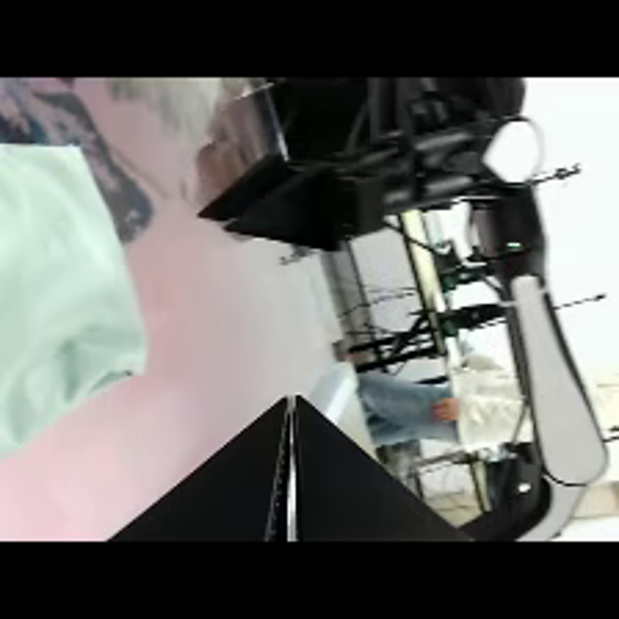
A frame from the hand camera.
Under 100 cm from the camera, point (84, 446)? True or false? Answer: true
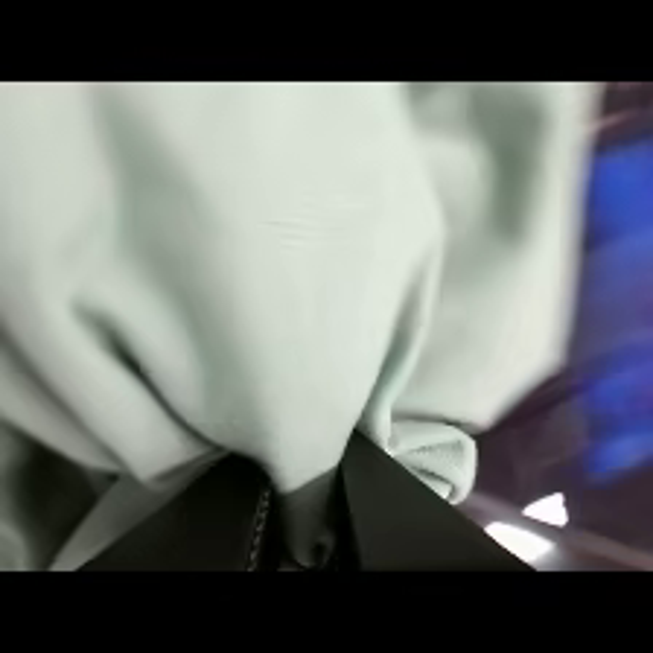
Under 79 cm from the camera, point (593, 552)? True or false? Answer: true
